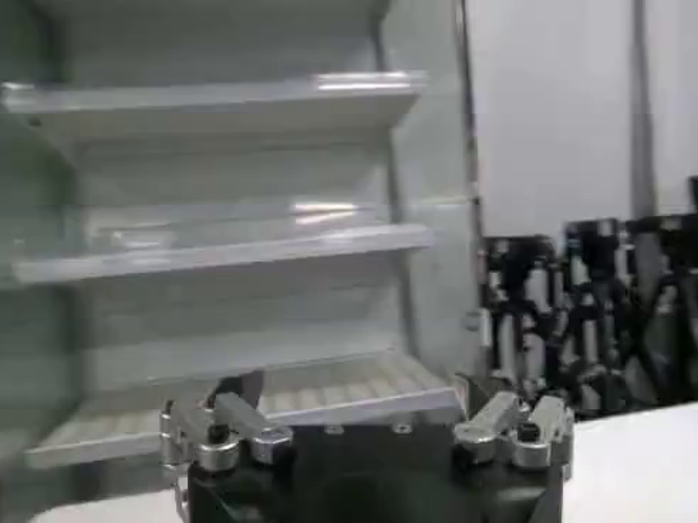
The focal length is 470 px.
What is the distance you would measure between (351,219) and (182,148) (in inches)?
20.62

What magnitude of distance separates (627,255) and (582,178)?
1.275 feet

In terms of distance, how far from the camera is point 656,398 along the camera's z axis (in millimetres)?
1429

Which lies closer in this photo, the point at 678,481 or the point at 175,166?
the point at 678,481

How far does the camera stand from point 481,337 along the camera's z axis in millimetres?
985

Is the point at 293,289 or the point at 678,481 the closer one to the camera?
the point at 678,481

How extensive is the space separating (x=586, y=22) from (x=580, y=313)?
119.3 centimetres

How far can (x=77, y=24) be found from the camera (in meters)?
1.257

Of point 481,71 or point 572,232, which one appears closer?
point 572,232

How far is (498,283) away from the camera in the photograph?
128.6cm

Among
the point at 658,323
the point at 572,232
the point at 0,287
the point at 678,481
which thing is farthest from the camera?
the point at 658,323

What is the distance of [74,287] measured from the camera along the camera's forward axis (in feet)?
3.958

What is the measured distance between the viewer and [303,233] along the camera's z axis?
1.377m

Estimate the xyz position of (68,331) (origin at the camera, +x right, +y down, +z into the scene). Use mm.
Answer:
(-726, 182, 1179)

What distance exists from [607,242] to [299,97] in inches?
36.17

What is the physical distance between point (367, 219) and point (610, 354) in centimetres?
76.4

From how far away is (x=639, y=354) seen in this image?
4.588 feet

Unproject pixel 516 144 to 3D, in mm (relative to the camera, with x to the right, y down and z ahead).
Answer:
(605, -424, 1724)

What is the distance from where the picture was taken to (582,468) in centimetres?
56.4

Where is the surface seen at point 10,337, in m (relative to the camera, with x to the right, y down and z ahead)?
(-0.675, 0.152, 0.901)

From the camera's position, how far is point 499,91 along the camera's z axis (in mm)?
1705

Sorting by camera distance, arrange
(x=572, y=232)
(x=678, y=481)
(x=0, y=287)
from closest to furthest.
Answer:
(x=678, y=481) < (x=0, y=287) < (x=572, y=232)

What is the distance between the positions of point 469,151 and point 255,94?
18.31 inches
